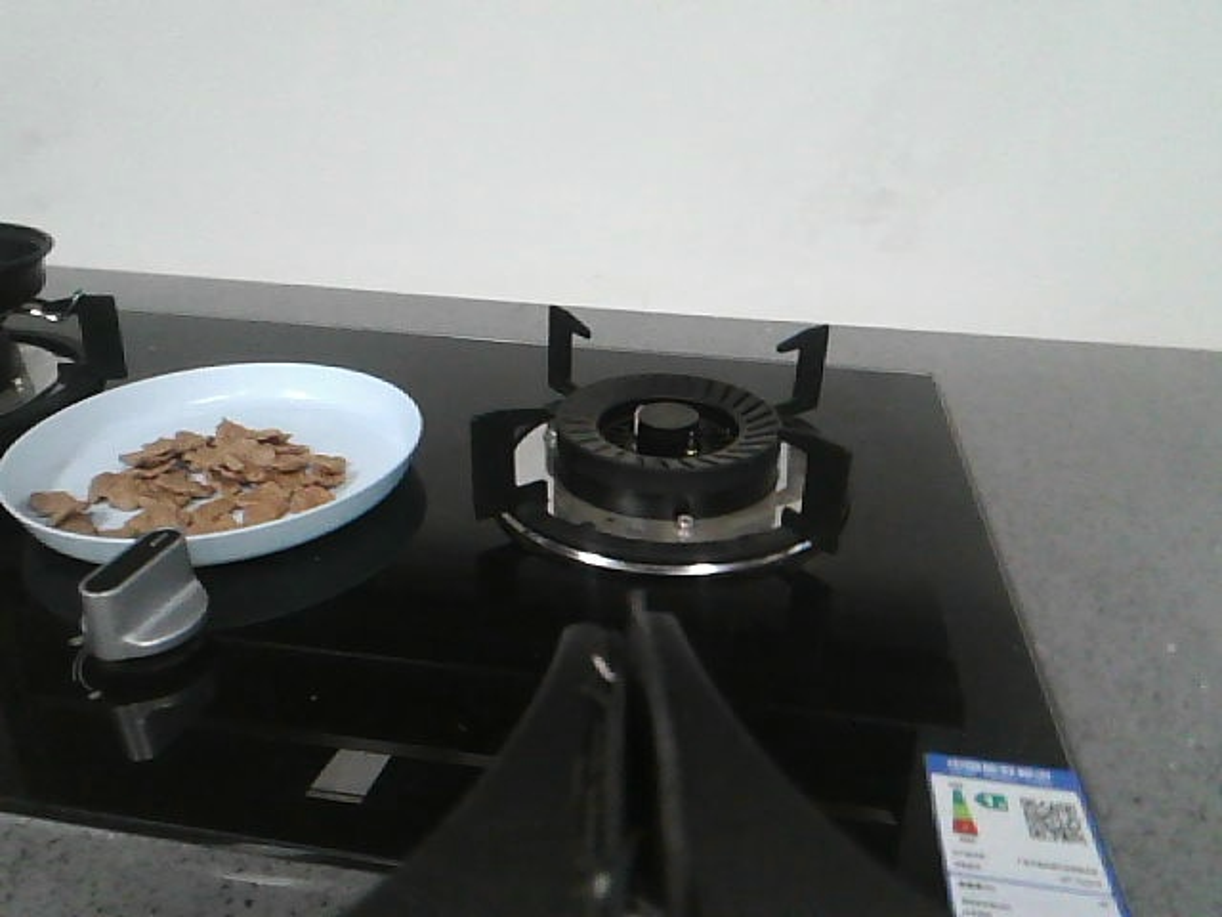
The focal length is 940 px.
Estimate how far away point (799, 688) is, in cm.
32.6
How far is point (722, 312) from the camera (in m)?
0.723
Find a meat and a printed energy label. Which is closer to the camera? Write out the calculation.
Meat: pixel (203, 480), depth ≈ 43.8 cm
Printed energy label: pixel (1011, 833), depth ≈ 27.3 cm
Depths: 27.3 < 43.8
Closer to the camera: printed energy label
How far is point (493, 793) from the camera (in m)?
0.077
